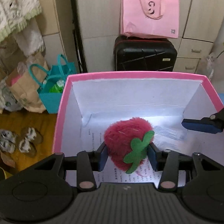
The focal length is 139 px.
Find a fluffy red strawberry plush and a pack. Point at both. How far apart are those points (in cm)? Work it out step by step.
Fluffy red strawberry plush: at (124, 138), depth ≈ 14.2 cm
Pack: at (169, 134), depth ≈ 24.2 cm
Offset in the image plane ≈ 8.1 cm
Depth offset = 24.2 - 14.2 = 10.0 cm
Straight-line distance = √(offset in the image plane² + depth offset²) = √(8.1² + 10.0²) = 12.9 cm
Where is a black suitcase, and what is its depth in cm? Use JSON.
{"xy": [145, 53], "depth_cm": 69.1}
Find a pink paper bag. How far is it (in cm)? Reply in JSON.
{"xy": [148, 18], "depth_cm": 60.8}
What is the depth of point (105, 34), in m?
0.77
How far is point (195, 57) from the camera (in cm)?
103.1
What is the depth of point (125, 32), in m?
0.65
